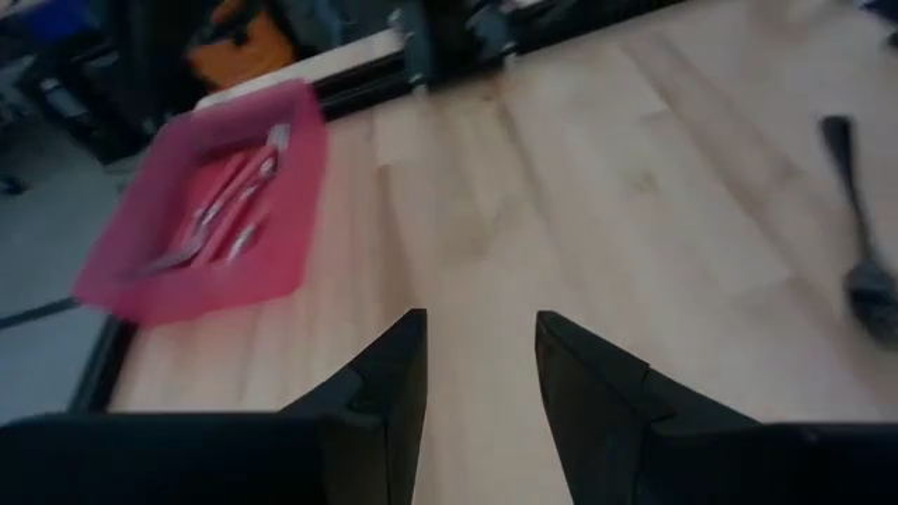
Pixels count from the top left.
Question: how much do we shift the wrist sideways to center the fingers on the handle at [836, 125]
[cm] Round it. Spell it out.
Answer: right twenty-eight centimetres

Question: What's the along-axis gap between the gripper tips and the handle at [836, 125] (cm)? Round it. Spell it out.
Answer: twenty-six centimetres

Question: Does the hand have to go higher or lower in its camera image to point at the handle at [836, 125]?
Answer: up

